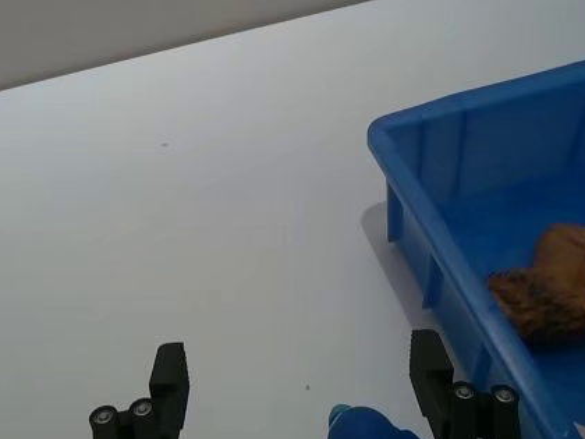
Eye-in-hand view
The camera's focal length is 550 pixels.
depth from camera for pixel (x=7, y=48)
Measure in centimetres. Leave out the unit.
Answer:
45.9
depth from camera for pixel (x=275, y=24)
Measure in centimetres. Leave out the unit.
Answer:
51.1
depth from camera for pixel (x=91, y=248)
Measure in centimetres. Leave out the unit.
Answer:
33.0
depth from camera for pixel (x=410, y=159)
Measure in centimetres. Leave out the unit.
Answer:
28.5
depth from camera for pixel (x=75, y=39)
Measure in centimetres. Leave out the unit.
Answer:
47.1
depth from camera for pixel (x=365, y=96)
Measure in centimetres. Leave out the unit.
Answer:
40.4
